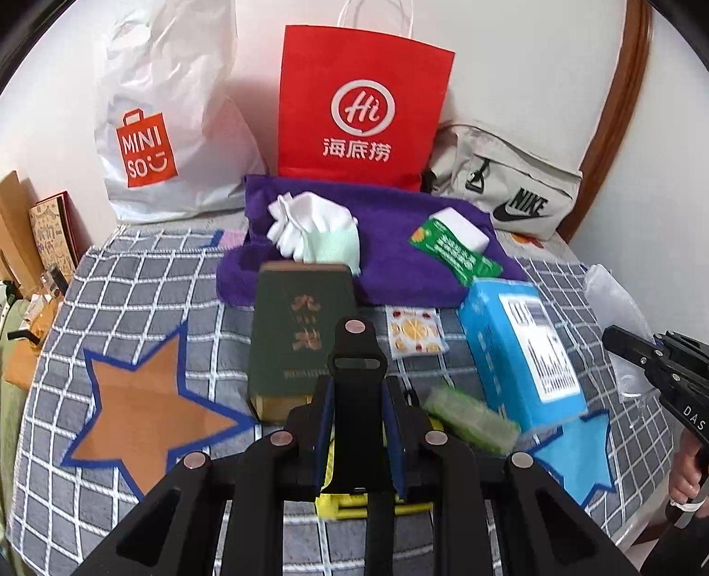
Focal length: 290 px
From this vantage point, how far off is the red paper bag at (361, 105)?
A) 133.3 centimeters
B) 16.5 centimeters
C) 66.4 centimeters
D) 33.1 centimeters
Answer:
D)
What is the true 3D distance from the purple towel at (399, 221) to the red paper bag at (361, 105)?
A) 18.1 centimeters
B) 37.5 centimeters
C) 26.0 centimeters
D) 53.9 centimeters
Answer:
A)
What depth would a depth sensor at the camera report for the green-wrapped white sponge at (454, 240)?
A) 60.7 centimeters
B) 36.1 centimeters
C) 102.1 centimeters
D) 21.5 centimeters
Answer:
B)
